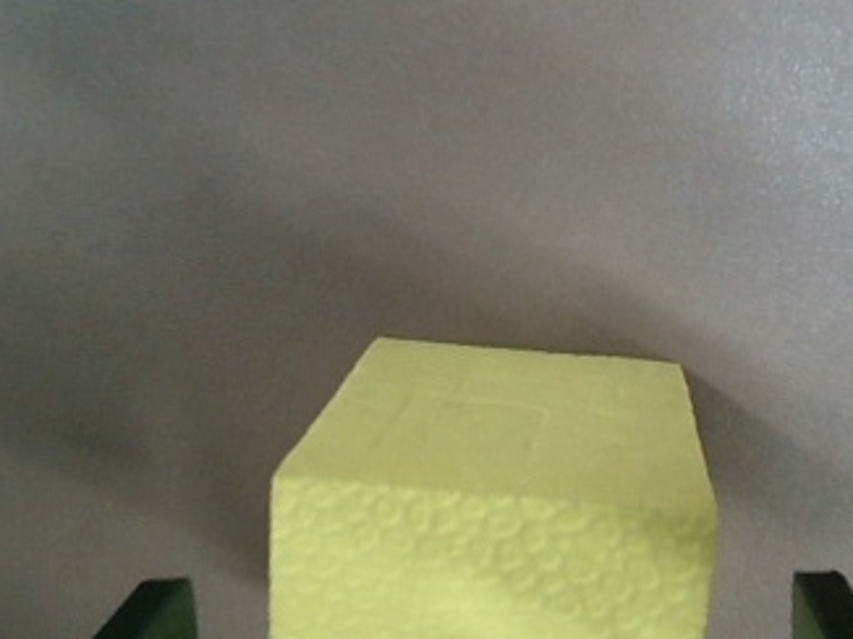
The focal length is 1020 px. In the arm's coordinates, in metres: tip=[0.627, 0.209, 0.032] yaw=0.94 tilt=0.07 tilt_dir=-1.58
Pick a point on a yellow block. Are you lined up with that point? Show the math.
Yellow block: pixel (495, 514)
Going straight down, the gripper lands at: (496, 587)
Gap right in the image ~ 0.004 m
Gap up in the image ~ 0.025 m
Image right, in the arm's axes = (cos(yaw), sin(yaw)) = (cos(0.94), sin(0.94)) = (0.590, 0.808)
Image up, in the arm's axes = (-sin(yaw), cos(yaw)) = (-0.808, 0.590)
Move = gap right * image right + gap up * image up = 0.004 * (0.590, 0.808) + 0.025 * (-0.808, 0.590) = (-0.018, 0.018) m
Goal = tip + move = (0.627, 0.209) + (-0.018, 0.018) = (0.609, 0.227) m
Length of the move = sqrt((-0.018)**2 + 0.018**2) = 0.025 m
Lined up (within 0.02 m)? 0.025 >= 0.02, so no
